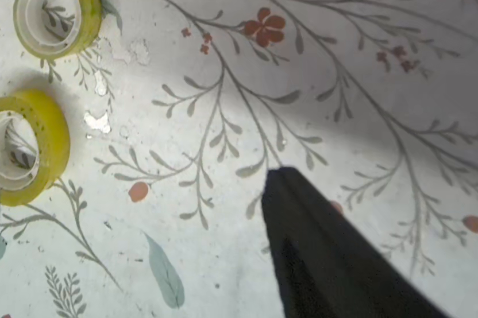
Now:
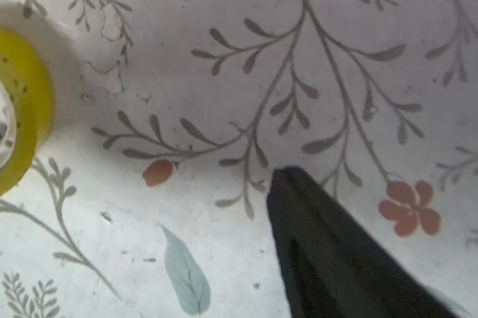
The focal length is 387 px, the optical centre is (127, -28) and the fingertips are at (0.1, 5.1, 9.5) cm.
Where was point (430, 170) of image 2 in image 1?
[337, 192]
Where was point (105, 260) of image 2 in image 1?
[110, 259]
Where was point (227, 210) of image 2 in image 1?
[188, 222]
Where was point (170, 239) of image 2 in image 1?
[151, 244]
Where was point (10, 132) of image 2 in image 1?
[37, 158]
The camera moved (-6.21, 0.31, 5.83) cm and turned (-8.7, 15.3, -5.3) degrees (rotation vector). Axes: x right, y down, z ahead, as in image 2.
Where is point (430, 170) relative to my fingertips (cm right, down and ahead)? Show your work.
Match in image 1: (337, 192)
Lens distortion: small
With the camera's turn undone = (337, 192) rotated by (8.7, -15.3, 5.3) degrees = (194, 115)
Parallax in x = 194 - 430 = -236 px
Pixels from centre = 194 - 127 = 67 px
Depth = (focal length * move right - pixels from centre * move ahead) / parallax = (387 * (-6.21) - 67 * 5.83) / (-236) = (-2403.27 - 390.61) / (-236) = -2793.88 / (-236) = 11.8 cm
Right of the camera: about 9.2 cm
Down from the camera: about 5.7 cm
From the fingertips = (right, down, depth) - fingertips = (9.2, 5.7, 11.8) - (0.1, 5.1, 9.5) = (9.1, 0.6, 2.3) cm
Would closing now pinch that exact spot? no
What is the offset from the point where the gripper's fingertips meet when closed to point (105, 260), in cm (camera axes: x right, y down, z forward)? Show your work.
Match in image 1: (110, 259)
Lens distortion: small
With the camera's turn undone = (110, 259) rotated by (8.7, -15.3, 5.3) degrees = (-14, 182)
Parallax in x = -14 - 105 = -119 px
Pixels from centre = -14 - 127 = -141 px
Depth = (focal length * move right - pixels from centre * move ahead) / parallax = (387 * (-6.21) - (-141) * 5.83) / (-119) = (-2403.27 - (-822.03)) / (-119) = -1581.24 / (-119) = 13.3 cm
Right of the camera: about -0.8 cm
Down from the camera: about 9.2 cm
From the fingertips = (right, down, depth) - fingertips = (-0.8, 9.2, 13.3) - (0.1, 5.1, 9.5) = (-0.9, 4.1, 3.8) cm
Would closing now pinch that exact spot? no
